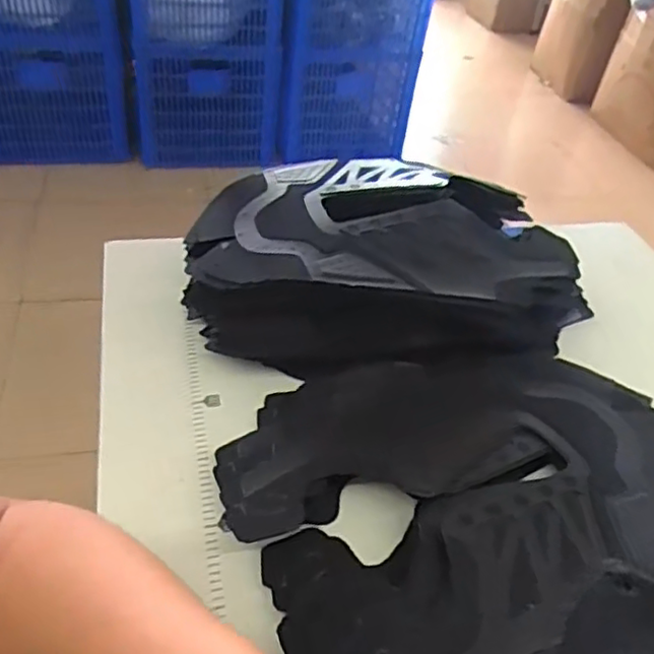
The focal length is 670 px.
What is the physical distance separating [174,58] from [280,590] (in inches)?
84.34

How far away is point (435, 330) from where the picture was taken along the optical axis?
0.484 meters

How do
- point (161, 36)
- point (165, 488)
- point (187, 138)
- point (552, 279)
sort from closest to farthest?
point (165, 488) < point (552, 279) < point (161, 36) < point (187, 138)

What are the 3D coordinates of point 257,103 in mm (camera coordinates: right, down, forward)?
(-249, -802, 2391)

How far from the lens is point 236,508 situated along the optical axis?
389mm

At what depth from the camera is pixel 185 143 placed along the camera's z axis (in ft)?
7.681

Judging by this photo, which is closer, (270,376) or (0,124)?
(270,376)

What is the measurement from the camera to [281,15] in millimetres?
2398

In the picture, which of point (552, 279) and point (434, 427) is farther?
point (552, 279)

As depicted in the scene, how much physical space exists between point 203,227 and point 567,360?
1.006 feet

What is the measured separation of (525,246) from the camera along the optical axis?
535 millimetres

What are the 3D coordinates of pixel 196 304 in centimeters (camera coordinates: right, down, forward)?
(-9.9, -1.7, 50.6)

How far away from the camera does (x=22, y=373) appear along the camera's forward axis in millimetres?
1741

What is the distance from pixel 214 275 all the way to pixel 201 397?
88 millimetres

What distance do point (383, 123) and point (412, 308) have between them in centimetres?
241.8

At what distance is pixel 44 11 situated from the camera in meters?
1.754

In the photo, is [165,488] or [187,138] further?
[187,138]

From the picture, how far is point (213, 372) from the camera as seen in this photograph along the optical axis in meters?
0.487

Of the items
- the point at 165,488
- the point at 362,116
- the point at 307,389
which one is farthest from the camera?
the point at 362,116

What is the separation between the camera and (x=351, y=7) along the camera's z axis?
93.83 inches

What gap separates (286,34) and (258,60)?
0.589 feet

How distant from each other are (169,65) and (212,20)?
0.206 metres

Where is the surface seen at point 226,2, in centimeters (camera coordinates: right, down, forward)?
(-33.0, -107.1, 220.4)
